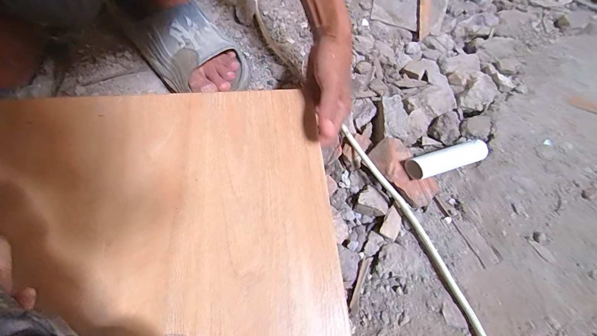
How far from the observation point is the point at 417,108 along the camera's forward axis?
48.0cm

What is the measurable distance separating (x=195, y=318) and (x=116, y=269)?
89 mm

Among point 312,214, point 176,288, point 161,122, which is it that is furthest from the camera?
point 161,122

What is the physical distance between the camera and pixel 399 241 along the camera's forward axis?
40.2 centimetres

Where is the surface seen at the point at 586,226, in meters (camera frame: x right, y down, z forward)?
(0.388, 0.079, 0.401)

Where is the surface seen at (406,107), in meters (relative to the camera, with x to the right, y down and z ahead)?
(0.178, -0.101, 0.492)

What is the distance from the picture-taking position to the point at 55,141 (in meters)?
0.34

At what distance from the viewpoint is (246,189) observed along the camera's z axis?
33.1 centimetres

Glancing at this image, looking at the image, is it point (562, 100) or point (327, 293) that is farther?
point (562, 100)

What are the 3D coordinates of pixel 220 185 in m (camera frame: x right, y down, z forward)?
(-0.087, 0.019, 0.330)

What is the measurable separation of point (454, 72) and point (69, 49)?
25.93 inches

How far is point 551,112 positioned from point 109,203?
650 mm

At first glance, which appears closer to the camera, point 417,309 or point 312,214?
point 312,214

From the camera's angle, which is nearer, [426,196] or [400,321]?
[400,321]

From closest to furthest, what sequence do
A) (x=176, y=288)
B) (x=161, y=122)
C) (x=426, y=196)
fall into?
(x=176, y=288) → (x=161, y=122) → (x=426, y=196)

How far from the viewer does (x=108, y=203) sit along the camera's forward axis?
1.012 feet

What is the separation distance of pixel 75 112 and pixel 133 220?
16.1 centimetres

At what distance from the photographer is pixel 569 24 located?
0.55 meters

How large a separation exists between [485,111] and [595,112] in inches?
7.41

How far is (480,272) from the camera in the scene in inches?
15.15

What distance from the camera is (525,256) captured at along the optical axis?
0.39 meters

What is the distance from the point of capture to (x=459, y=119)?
47.9cm

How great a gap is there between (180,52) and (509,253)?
1.754ft
